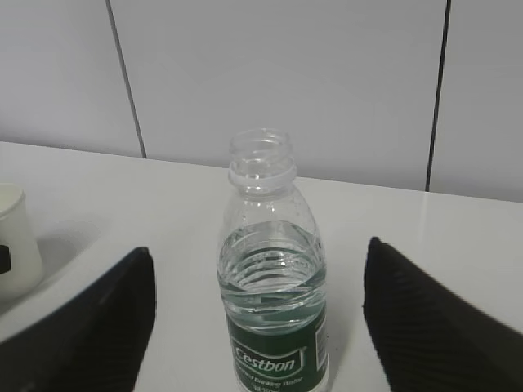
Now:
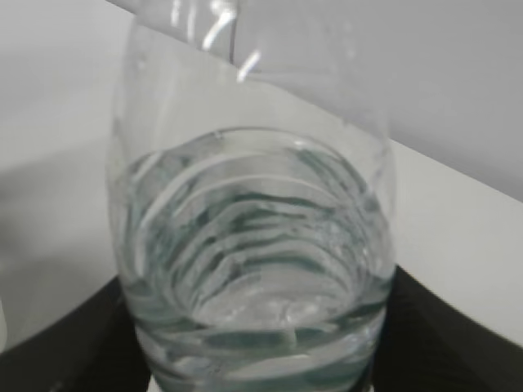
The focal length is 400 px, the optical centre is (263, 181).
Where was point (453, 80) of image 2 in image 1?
[310, 122]
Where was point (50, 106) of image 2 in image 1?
[35, 232]
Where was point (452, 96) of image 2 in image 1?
[313, 132]
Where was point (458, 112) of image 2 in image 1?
[321, 140]
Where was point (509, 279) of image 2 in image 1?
[380, 229]
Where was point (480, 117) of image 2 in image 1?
[335, 139]
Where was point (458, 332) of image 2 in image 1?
on the gripper
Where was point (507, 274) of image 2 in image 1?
[378, 227]
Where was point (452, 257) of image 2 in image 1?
[345, 229]
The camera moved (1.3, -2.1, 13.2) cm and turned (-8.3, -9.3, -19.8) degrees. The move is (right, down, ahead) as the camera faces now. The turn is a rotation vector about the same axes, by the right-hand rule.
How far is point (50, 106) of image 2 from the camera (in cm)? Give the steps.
Match in image 1: (35, 232)
Lens distortion: small
Without the rotation = (35, 232) rotated by (8.3, 9.3, 19.8) degrees = (119, 109)
Disparity in x = 119 − 50 = 69 px
Pixels from centre = 119 − 263 = -144 px
Depth = (focal length × move right − pixels from centre × move ahead) / disparity = (400 × 1.3 − (-144) × 13.2) / 69 = (520 − (-1900.8)) / 69 = 2420.8 / 69 = 35.1 cm
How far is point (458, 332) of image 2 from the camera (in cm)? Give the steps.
Match in image 1: it moves with the camera, so can't triangulate
Depth ≈ 7.3 cm
